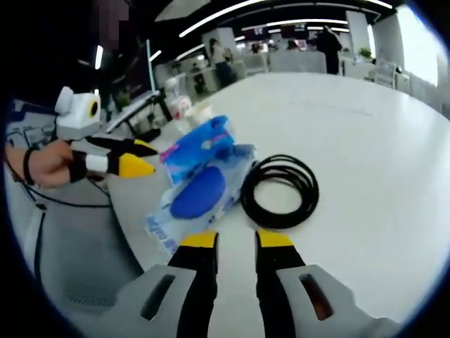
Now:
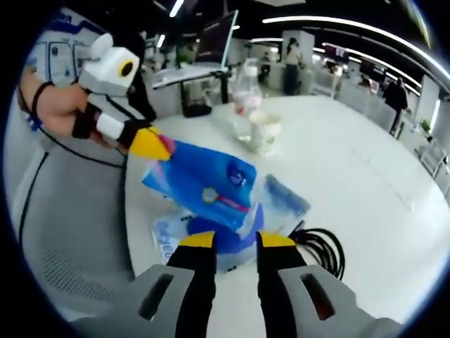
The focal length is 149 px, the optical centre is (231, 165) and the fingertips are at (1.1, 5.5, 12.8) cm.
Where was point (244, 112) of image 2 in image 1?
[180, 114]
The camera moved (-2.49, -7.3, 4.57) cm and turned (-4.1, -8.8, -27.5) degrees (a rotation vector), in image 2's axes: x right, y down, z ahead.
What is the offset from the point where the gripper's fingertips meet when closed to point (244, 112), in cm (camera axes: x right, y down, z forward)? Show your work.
Same point in image 1: (180, 114)
Lens distortion: too large to triangulate
Depth ≈ 30.5 cm
Right of the camera ≈ 2.6 cm
Down from the camera ≈ -11.3 cm
From the fingertips = (right, down, depth) - fingertips = (2.6, -11.3, 30.5) - (1.1, 5.5, 12.8) = (1.5, -16.8, 17.7) cm
Between the fingers? no
